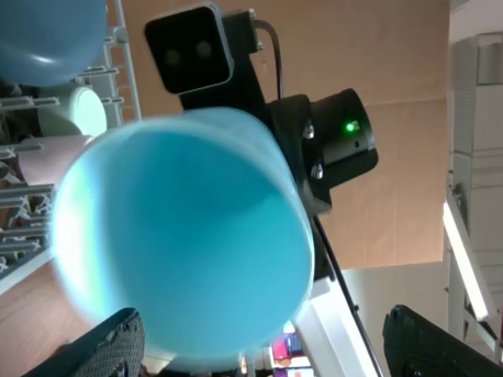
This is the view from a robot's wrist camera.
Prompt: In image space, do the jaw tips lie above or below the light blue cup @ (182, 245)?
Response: below

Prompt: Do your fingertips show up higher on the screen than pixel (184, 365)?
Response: yes

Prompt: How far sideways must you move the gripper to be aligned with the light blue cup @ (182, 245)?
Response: 0.031 meters to the left

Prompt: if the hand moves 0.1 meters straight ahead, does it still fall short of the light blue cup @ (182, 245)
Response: no

